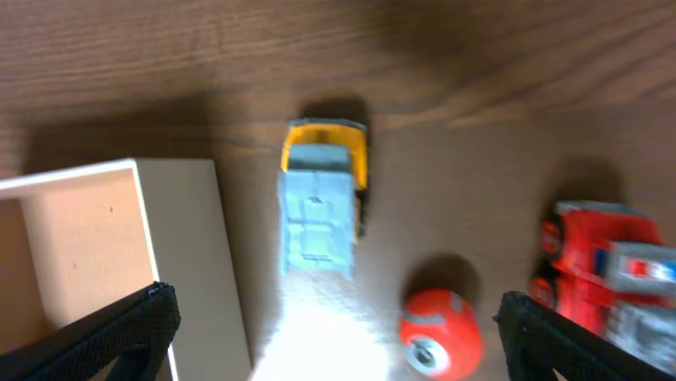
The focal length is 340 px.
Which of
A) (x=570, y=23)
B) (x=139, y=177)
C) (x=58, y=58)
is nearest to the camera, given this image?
(x=139, y=177)

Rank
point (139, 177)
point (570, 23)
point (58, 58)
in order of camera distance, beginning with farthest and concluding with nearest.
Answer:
point (58, 58), point (570, 23), point (139, 177)

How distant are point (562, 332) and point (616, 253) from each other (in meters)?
0.174

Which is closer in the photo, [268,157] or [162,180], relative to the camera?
[162,180]

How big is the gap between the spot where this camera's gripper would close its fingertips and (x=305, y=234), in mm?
123

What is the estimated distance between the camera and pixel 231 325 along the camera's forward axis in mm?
269

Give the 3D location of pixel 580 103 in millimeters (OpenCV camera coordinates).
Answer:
(185, -65, 256)

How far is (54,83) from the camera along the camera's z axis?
29.0cm

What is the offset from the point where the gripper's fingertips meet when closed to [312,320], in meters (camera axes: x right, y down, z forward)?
(-0.019, 0.074, 0.190)

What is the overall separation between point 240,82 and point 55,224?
0.206 meters

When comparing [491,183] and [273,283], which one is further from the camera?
[273,283]

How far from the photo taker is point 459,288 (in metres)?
0.273

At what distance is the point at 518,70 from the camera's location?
10.17 inches

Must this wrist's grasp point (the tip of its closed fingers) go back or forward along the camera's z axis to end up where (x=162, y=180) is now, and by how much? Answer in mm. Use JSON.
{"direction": "forward", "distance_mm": 109}

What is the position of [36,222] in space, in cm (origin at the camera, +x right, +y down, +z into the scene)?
(-26.2, 3.0, 29.8)

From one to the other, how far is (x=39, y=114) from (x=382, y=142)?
0.968 ft

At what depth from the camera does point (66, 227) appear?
0.296 meters

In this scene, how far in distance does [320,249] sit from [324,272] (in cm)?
7.1

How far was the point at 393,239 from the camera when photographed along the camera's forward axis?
27.5cm

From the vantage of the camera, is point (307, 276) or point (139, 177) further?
point (307, 276)

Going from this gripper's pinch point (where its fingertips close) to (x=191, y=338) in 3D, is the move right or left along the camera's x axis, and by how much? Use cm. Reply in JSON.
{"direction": "left", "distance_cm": 8.9}

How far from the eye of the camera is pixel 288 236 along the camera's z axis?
0.714 feet

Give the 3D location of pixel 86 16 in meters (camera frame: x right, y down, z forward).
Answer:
(-0.208, -0.144, 0.284)

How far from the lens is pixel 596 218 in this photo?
0.223 meters

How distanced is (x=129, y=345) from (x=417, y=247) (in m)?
0.228

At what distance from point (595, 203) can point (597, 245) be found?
48 mm

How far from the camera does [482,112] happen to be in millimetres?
263
